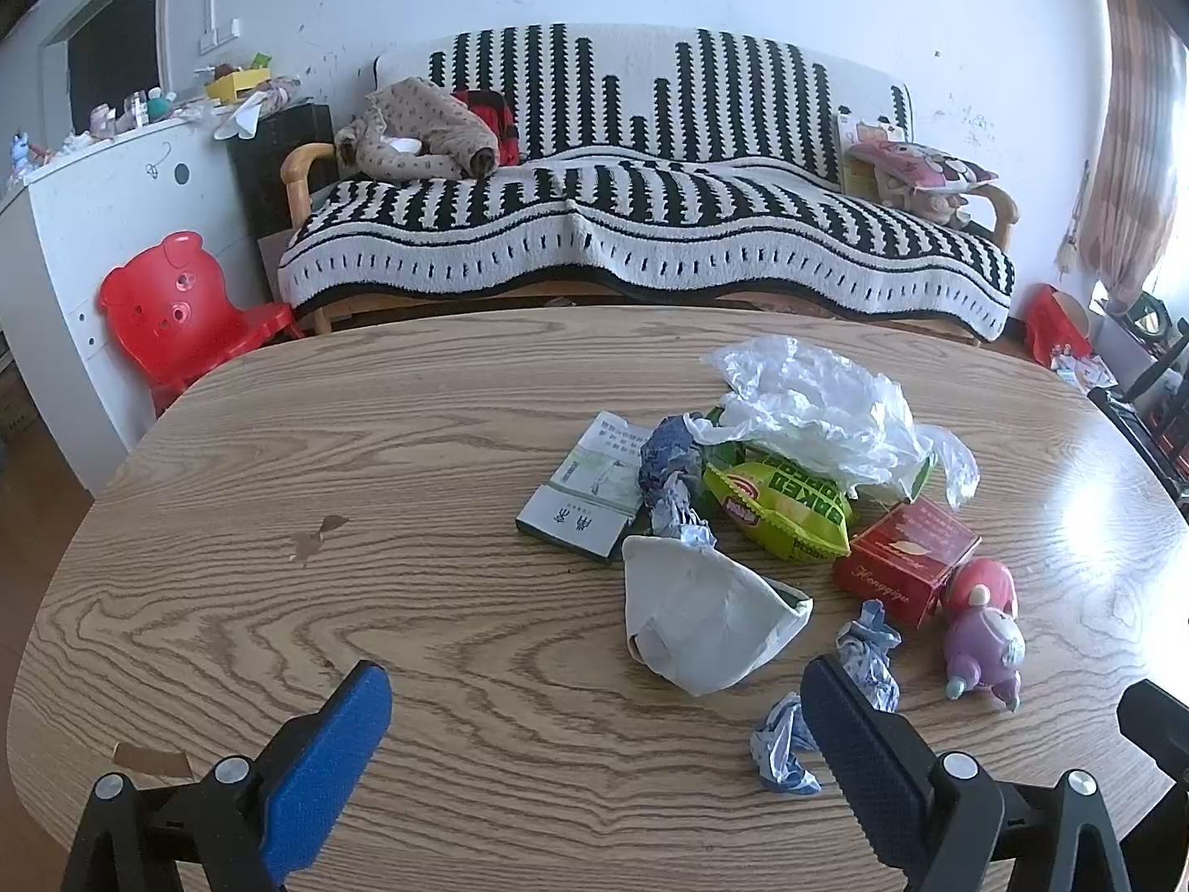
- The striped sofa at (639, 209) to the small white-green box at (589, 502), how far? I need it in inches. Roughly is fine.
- The distance is about 31 in.
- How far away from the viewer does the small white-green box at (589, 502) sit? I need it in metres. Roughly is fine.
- Estimated at 0.28 m.
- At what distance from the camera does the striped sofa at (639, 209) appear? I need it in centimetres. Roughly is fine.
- 80 cm or so.
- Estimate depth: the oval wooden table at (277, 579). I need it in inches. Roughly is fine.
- Somewhere near 10 in.
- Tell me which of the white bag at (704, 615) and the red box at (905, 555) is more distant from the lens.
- The more distant is the red box.
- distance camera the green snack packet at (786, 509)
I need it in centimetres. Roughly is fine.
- About 23 cm.
